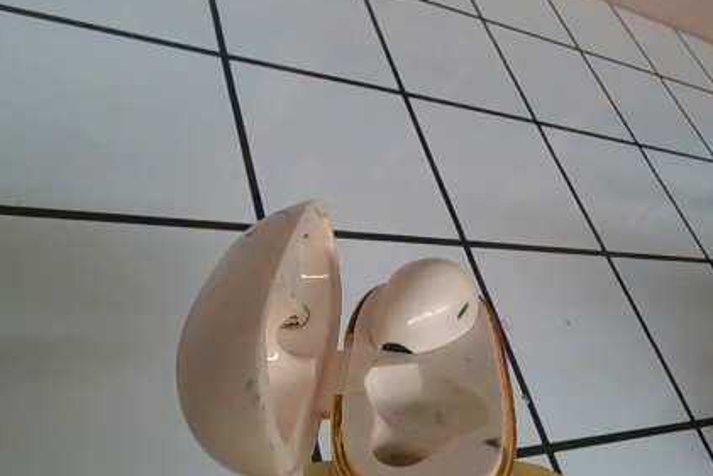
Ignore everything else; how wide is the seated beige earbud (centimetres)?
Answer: 1.6 centimetres
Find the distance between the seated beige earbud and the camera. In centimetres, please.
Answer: 9.5 centimetres
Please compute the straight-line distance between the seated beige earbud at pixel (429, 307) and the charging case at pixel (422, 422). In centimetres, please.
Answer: 1.7 centimetres
